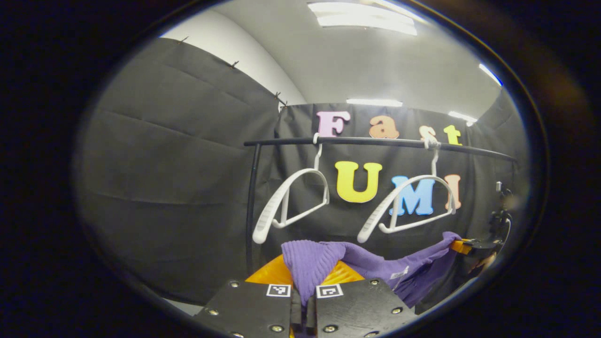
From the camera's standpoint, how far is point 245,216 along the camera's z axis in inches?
36.58

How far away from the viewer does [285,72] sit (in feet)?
7.21

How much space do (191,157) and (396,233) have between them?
1.27 meters

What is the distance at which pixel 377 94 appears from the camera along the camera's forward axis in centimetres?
219.3

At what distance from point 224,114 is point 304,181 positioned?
75.8cm

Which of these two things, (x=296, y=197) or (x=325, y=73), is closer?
(x=296, y=197)

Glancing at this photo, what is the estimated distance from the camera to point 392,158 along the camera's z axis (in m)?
0.90

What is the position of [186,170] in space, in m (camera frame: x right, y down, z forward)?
(-0.586, -0.009, 0.618)

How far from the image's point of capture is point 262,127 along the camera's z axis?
113.8 cm

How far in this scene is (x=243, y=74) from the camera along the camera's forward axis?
0.94 m

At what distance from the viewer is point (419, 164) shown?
2.618 ft

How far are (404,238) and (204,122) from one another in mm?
1437

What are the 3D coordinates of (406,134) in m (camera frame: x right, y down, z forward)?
(0.790, -0.313, 0.877)

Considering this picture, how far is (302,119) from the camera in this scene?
4.044 ft

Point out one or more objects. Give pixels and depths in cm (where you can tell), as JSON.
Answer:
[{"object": "purple garment", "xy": [371, 265]}, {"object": "black rail", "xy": [375, 142], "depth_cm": 28.6}]

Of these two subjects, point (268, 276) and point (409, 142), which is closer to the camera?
point (268, 276)

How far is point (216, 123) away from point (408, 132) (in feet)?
4.35

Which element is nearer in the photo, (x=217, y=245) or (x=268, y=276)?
(x=268, y=276)
